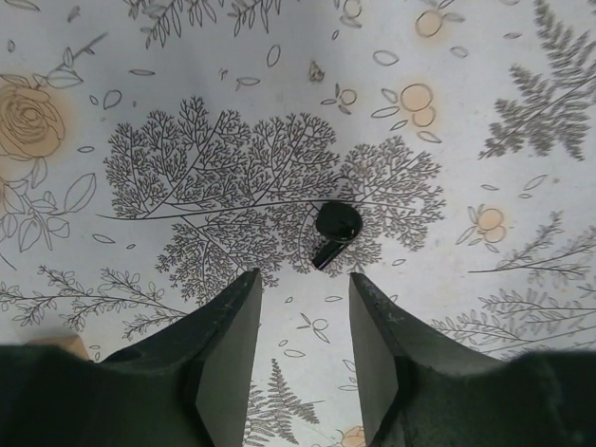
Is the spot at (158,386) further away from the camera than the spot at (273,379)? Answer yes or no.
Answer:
No.
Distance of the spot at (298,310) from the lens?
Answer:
18.3cm.
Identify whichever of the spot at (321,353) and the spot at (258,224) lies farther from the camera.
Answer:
The spot at (321,353).
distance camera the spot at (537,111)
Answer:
14.7cm.
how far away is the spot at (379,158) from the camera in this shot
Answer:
15.5cm.
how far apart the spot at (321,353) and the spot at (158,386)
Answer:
15.3cm.
